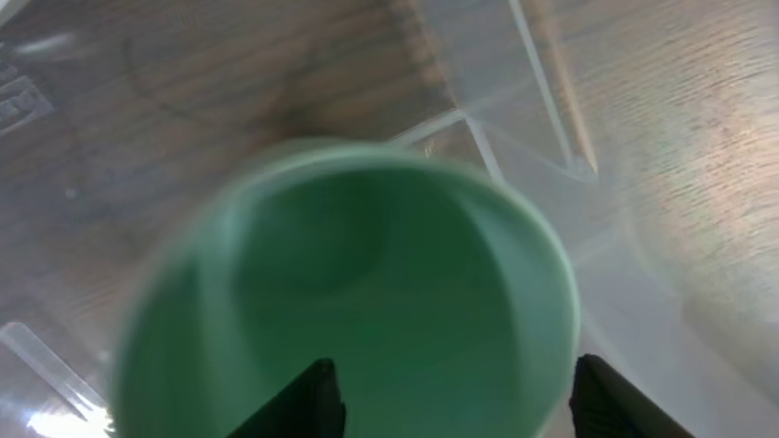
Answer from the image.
Query: Is the container at (637, 67) on the left or right of the gripper as seen in the photo?
Result: right
Query: To point directly at the container at (637, 67), which way does the arm need to shift in the wrist camera view, upward or downward?
Result: up
